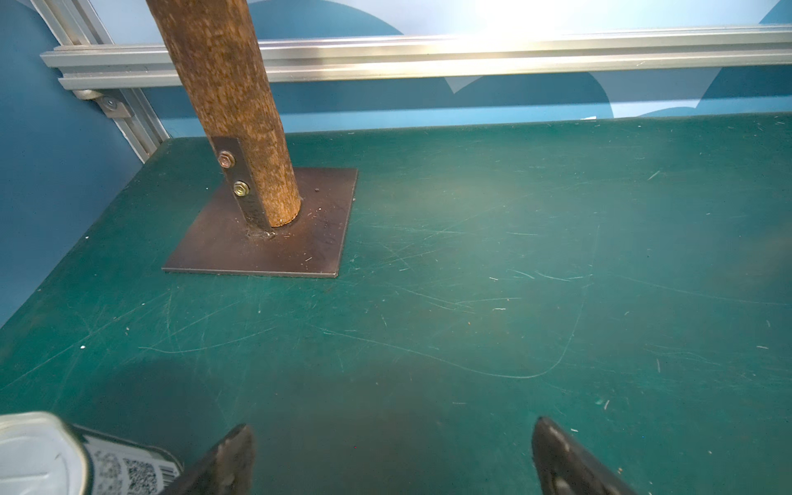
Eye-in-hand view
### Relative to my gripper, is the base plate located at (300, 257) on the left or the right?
left

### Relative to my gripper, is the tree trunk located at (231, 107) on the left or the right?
left

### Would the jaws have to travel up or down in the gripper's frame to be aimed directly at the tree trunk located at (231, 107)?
up

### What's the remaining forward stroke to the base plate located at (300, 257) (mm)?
144 mm

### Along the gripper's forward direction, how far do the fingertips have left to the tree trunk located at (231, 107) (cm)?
14.3 cm

